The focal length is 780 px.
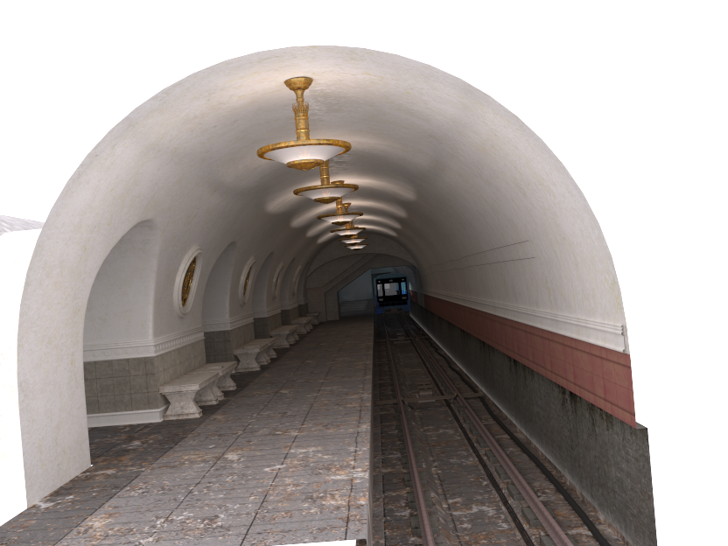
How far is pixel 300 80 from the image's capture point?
8133 mm

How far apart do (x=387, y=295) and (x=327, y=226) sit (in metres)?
21.0

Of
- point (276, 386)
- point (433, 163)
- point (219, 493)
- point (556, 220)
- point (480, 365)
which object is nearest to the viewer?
point (219, 493)

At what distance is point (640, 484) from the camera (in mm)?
7328

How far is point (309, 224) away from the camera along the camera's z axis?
2380cm

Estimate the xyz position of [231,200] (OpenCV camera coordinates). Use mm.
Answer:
(-2265, -1233, 13243)

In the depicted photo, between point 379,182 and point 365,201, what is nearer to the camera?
point 379,182

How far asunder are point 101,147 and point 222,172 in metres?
4.07

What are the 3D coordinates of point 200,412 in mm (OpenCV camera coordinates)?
(-2459, 2103, 11645)

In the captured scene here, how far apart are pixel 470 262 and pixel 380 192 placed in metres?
2.91

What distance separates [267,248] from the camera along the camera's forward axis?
20674mm

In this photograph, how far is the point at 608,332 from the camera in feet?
24.8

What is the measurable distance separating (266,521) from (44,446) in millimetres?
2775

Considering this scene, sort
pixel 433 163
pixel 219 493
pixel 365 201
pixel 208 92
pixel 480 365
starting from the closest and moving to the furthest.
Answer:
1. pixel 219 493
2. pixel 208 92
3. pixel 433 163
4. pixel 480 365
5. pixel 365 201

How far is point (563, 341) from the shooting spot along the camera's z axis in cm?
955

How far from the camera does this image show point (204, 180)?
35.8 feet

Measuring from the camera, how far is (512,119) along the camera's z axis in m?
7.24

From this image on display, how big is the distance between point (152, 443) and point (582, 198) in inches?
239

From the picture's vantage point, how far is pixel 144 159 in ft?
27.5

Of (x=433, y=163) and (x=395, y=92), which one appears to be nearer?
(x=395, y=92)

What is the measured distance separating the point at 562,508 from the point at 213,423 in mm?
4822

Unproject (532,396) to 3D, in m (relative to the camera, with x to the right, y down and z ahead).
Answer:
(2.68, 1.97, 12.35)

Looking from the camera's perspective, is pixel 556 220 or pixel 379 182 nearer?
pixel 556 220
